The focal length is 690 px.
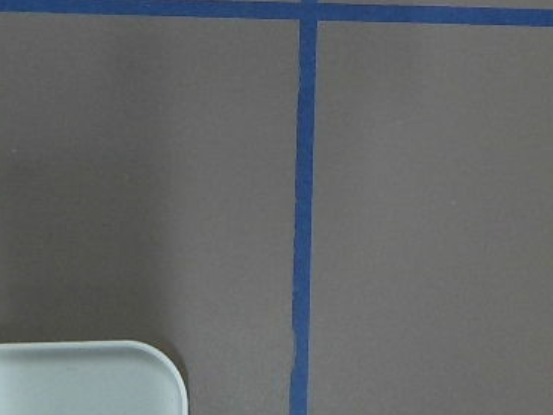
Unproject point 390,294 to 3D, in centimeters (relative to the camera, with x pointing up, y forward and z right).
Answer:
(-5.0, 40.6, 6.6)

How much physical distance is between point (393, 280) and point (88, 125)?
0.20 m

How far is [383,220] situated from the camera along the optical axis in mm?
403

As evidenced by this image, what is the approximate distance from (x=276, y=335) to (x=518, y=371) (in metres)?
0.14

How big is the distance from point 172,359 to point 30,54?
0.19m

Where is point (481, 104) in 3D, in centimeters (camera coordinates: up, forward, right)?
(6.0, 40.2, 11.9)

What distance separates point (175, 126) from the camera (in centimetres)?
39.0

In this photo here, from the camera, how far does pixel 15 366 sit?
0.39 meters

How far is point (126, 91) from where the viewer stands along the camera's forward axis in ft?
1.27

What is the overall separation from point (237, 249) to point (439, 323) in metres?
0.12

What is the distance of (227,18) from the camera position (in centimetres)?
38.8

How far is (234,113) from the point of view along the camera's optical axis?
1.286ft

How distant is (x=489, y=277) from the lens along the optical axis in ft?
1.34

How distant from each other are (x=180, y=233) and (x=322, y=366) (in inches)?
4.42

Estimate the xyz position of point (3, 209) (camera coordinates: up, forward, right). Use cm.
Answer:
(-0.1, 38.7, -15.6)

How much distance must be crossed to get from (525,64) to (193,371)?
26.2cm

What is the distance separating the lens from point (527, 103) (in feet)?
1.32

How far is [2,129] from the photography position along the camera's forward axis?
38.3cm
